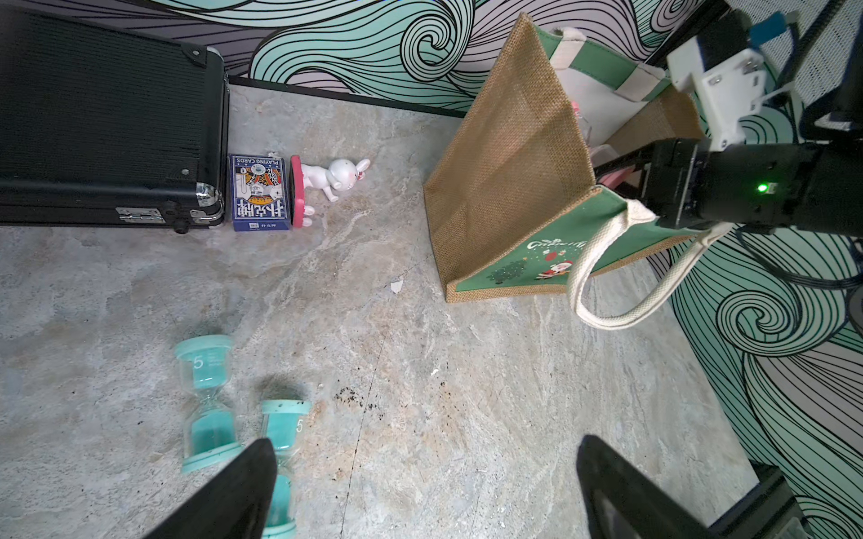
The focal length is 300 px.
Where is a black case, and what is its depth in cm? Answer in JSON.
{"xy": [94, 117], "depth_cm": 28.1}
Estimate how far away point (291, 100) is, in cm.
44.7
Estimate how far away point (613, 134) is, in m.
0.41
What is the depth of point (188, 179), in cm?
28.7
